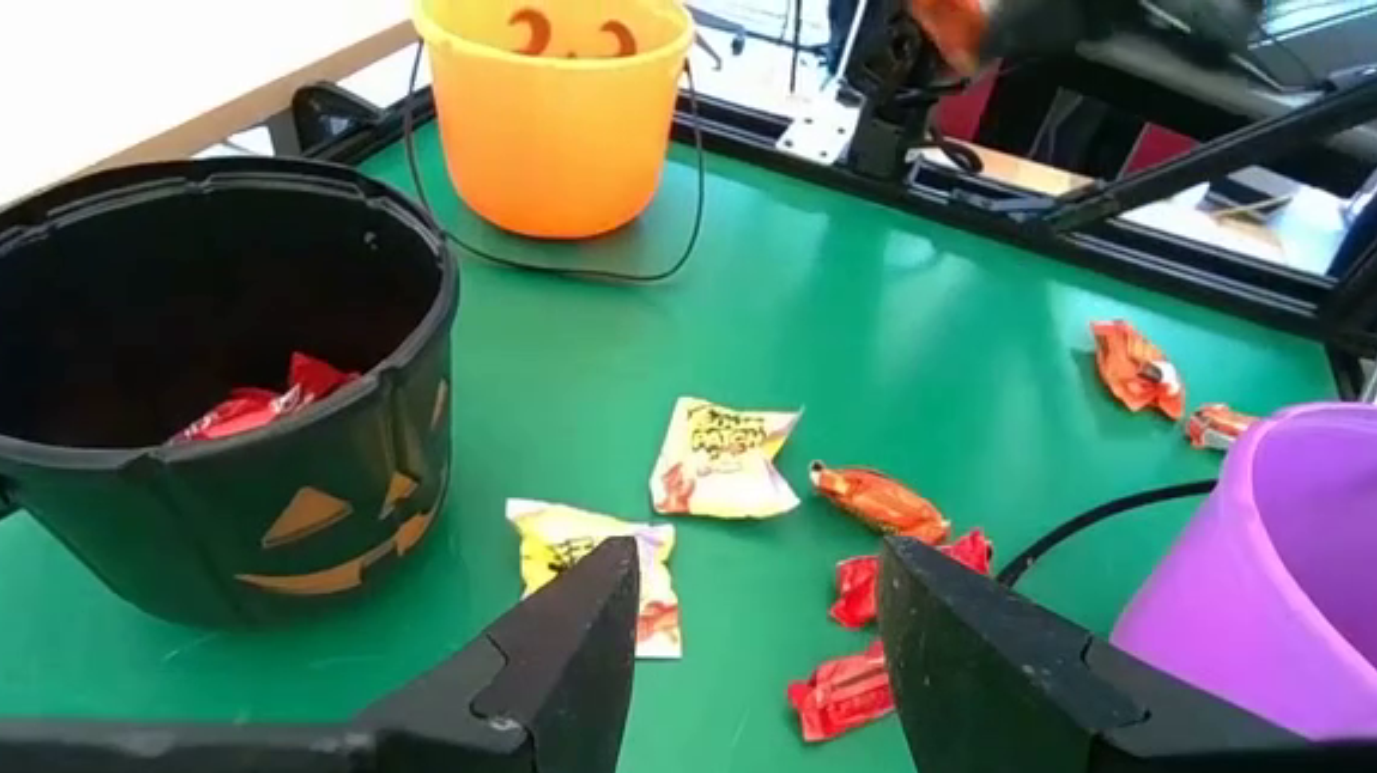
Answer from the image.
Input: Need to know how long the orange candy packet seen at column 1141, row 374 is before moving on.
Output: About 7.8 cm, I think.
